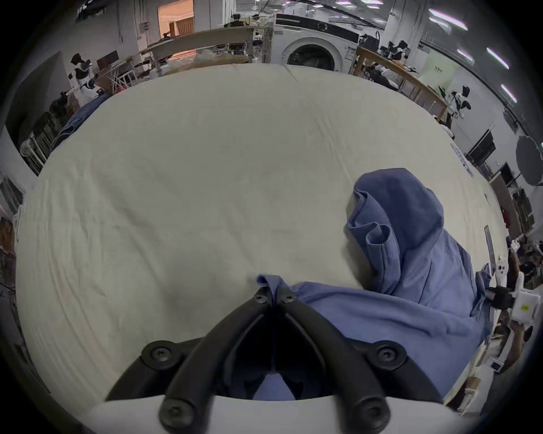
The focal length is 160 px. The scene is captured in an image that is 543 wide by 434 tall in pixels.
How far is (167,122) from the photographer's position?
19.8 centimetres

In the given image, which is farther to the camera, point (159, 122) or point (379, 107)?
point (379, 107)

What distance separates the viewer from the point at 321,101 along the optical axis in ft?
0.87

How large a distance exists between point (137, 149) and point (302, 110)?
270mm

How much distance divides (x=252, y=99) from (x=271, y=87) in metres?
0.08

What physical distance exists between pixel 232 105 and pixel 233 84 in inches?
4.84

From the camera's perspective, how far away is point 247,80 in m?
0.29

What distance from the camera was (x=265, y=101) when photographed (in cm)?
23.8

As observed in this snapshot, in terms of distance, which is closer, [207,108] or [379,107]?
[207,108]

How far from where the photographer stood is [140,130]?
188 mm

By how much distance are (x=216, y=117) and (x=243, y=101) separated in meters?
0.07

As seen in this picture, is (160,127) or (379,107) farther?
(379,107)

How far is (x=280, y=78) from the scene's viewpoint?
0.32 m

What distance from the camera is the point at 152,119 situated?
0.663 ft

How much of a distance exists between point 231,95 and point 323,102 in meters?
0.18

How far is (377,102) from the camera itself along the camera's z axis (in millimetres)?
330

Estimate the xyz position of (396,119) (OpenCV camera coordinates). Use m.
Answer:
(0.341, -0.270, 0.299)

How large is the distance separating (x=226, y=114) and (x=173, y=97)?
0.18m

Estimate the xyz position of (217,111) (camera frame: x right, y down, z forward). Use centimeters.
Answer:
(-8.8, -17.1, 21.5)

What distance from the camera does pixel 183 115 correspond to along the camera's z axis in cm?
20.8

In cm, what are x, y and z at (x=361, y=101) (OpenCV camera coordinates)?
(23.5, -30.6, 30.7)
